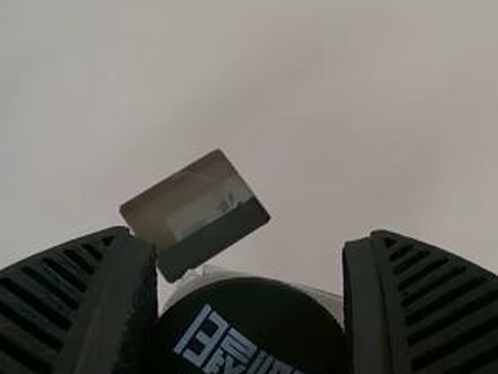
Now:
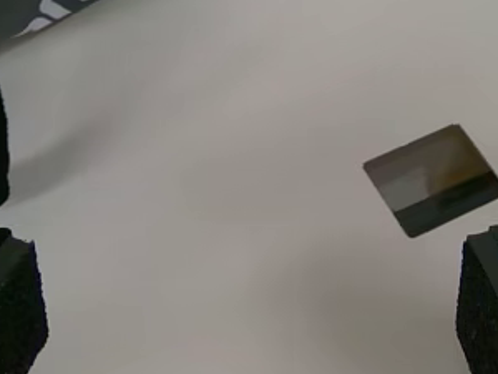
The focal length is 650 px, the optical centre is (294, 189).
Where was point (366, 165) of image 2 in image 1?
[123, 207]
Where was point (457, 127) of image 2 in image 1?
[220, 153]
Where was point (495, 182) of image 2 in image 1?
[260, 210]
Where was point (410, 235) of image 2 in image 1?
[172, 281]
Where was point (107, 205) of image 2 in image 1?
out of view
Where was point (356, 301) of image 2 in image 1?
hidden
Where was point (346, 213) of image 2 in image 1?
hidden
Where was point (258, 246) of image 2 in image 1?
hidden
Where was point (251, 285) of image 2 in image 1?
hidden
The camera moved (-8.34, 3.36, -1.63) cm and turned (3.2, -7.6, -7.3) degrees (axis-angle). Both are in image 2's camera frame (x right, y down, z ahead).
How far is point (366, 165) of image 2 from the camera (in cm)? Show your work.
In image 1: (123, 207)
Lens distortion: small
Without the rotation = (123, 207) rotated by (-3.2, 7.6, 7.3) degrees = (209, 226)
Disparity in x = 209 - 366 = -157 px
Pixels from centre = 209 - 294 = -85 px
Depth = (focal length * move right - pixels from centre * move ahead) / disparity = (650 * (-8.34) - (-85) * (-1.63)) / (-157) = (-5421 - 138.55) / (-157) = -5559.55 / (-157) = 35.4 cm
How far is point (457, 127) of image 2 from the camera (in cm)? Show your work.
In image 1: (220, 153)
Lens distortion: small
Without the rotation = (220, 153) rotated by (-3.2, 7.6, 7.3) degrees = (309, 186)
Disparity in x = 309 - 457 = -148 px
Pixels from centre = 309 - 294 = 15 px
Depth = (focal length * move right - pixels from centre * move ahead) / disparity = (650 * (-8.34) - 15 * (-1.63)) / (-148) = (-5421 - (-24.45)) / (-148) = -5396.55 / (-148) = 36.5 cm
